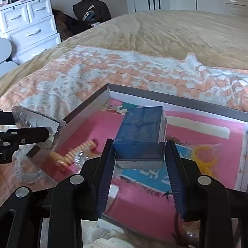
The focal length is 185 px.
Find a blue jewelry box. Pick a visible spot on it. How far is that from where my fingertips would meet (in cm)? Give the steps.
Where the fingertips would meet: at (142, 150), depth ≈ 12.9 cm
Blue jewelry box: at (142, 129), depth ≈ 11.7 cm
Forward = object depth - fingertip depth = 11.7 - 12.9 = -1.2 cm
Right of the fingertips ≈ 0.0 cm
Down from the fingertips ≈ -1.7 cm
Straight-line distance = √(forward² + right² + down²) = √((-1.2)² + 0.0² + (-1.7)²) = 2.1 cm
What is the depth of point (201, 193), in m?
0.067
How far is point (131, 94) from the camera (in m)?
0.374
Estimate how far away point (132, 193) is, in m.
0.219
